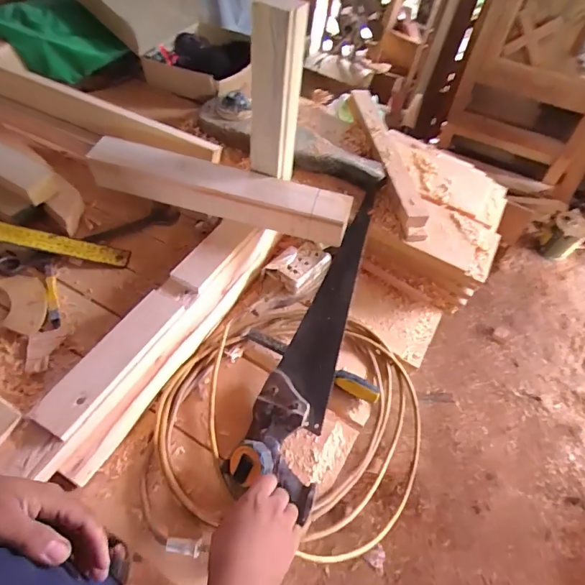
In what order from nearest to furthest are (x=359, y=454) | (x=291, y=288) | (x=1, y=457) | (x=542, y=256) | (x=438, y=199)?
(x=1, y=457), (x=359, y=454), (x=291, y=288), (x=438, y=199), (x=542, y=256)

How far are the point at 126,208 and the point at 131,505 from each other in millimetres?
488

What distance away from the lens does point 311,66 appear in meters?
2.215

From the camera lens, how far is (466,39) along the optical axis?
92.16 inches

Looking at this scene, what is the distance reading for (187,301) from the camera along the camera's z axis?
24.53 inches

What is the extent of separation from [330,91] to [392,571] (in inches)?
92.12

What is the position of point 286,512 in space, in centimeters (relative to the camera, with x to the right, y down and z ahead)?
(-0.7, 27.0, 50.1)

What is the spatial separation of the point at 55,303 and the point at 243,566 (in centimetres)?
46.3

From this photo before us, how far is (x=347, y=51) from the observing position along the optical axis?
243.9 centimetres

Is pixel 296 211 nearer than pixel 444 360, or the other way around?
pixel 296 211

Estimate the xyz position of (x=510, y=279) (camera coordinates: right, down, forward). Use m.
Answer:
(1.127, -0.069, 2.110)

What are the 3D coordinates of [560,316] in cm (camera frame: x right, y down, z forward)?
(130.8, 11.7, 199.0)

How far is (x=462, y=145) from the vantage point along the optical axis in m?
2.188

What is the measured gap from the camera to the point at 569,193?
235.2cm

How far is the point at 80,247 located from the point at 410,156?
0.777 meters

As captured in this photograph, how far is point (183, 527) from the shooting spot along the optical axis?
0.550 metres

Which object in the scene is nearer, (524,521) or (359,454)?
(359,454)

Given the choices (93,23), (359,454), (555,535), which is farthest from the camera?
(555,535)

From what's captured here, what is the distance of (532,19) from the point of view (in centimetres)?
183.8

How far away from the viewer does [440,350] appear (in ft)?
5.803

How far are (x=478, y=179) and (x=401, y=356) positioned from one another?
0.484m

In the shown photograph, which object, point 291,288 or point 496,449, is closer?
point 291,288

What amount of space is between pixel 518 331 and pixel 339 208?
5.366 feet
